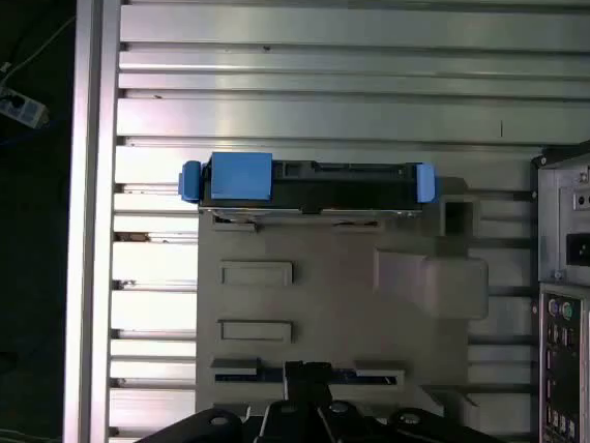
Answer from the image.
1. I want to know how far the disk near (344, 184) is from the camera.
Roughly 18.4 cm from the viewpoint.
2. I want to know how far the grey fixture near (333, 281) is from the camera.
Roughly 32.9 cm from the viewpoint.
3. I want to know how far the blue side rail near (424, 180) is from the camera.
Roughly 17.7 cm from the viewpoint.
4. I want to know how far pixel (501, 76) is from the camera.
Roughly 35.2 cm from the viewpoint.
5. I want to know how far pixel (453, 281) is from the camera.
Roughly 19.5 cm from the viewpoint.
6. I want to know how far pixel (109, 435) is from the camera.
Roughly 32.7 cm from the viewpoint.
